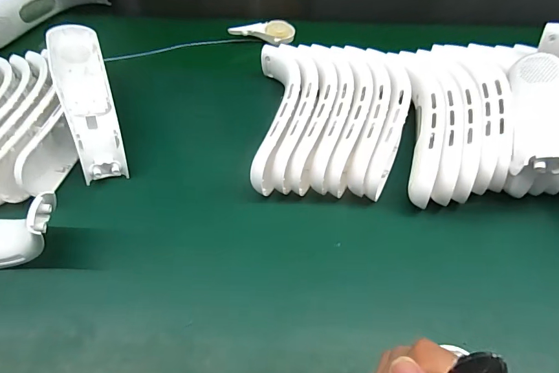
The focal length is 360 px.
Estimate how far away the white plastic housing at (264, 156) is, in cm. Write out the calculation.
Edge pixels: (283, 46), (269, 195)
Physical size: about 16.8 cm
Apparent size = sqrt((283 - 269)^2 + (195 - 46)^2) = 150 px
Depth = focal length * physical size / apparent size = 360 * 16.8 / 150 = 40.3 cm
